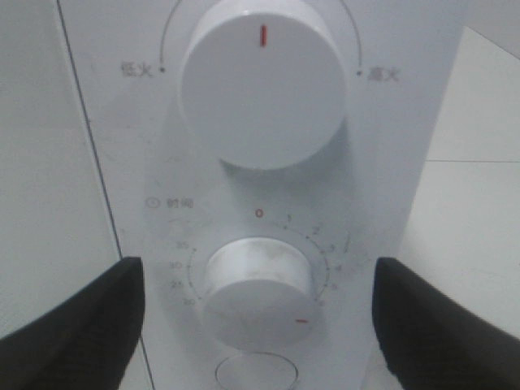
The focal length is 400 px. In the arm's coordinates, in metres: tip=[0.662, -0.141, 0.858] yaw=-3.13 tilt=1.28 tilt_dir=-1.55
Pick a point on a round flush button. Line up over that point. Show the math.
Round flush button: pixel (257, 370)
Going straight down, the gripper lands at: (261, 292)
Error right in the picture ≈ -0.002 m
Error up in the picture ≈ 0.014 m, ignoring height (the point only appears below the landing spot because of the viewpoint)
Picture right, in the arm's axes = (cos(yaw), sin(yaw)) = (cos(-3.13), sin(-3.13)) = (-1.000, -0.012)
Picture up, in the arm's axes = (-sin(yaw), cos(yaw)) = (0.012, -1.000)
Move = error right * picture right + error up * picture up = -0.002 * (-1.000, -0.012) + 0.014 * (0.012, -1.000) = (0.002, -0.014) m
Target = tip + move = (0.662, -0.141) + (0.002, -0.014) = (0.664, -0.155) m
Length of the move = sqrt(0.002^2 + (-0.014)^2) = 0.014 m
Lined up before the move (within 0.02 m)? 0.014 < 0.02, so yes
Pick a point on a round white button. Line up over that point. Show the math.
Round white button: pixel (262, 80)
Going straight down, the gripper lands at: (261, 292)
Error right in the picture ≈ 0.001 m
Error up in the picture ≈ 0.009 m
Picture right, in the arm's axes = (cos(yaw), sin(yaw)) = (cos(-3.13), sin(-3.13)) = (-1.000, -0.012)
Picture up, in the arm's axes = (-sin(yaw), cos(yaw)) = (0.012, -1.000)
Move = error right * picture right + error up * picture up = 0.001 * (-1.000, -0.012) + 0.009 * (0.012, -1.000) = (-0.001, -0.009) m
Target = tip + move = (0.662, -0.141) + (-0.001, -0.009) = (0.661, -0.150) m
Length of the move = sqrt((-0.001)^2 + (-0.009)^2) = 0.009 m
Lined up before the move (within 0.02 m)? 0.009 < 0.02, so yes
